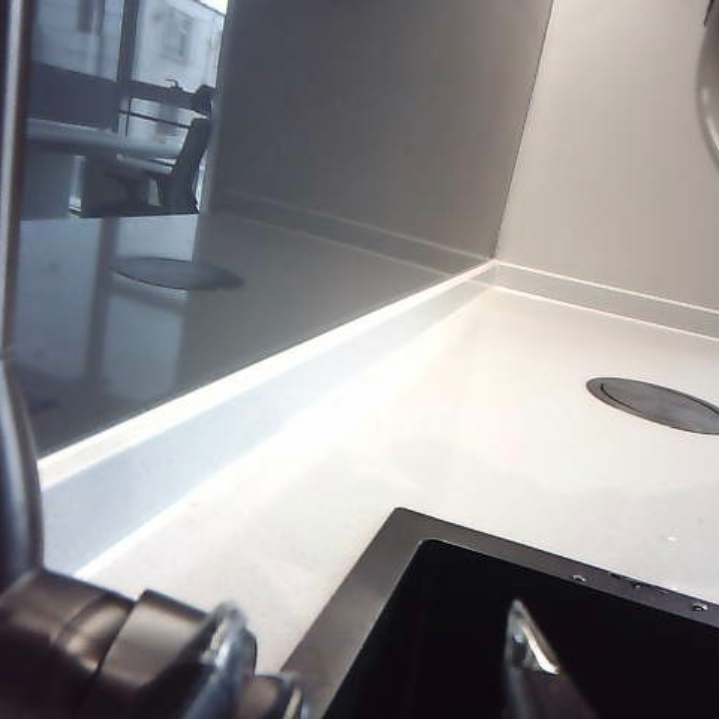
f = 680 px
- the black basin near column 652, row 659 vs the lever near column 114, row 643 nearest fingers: the lever
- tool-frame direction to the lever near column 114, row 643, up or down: down
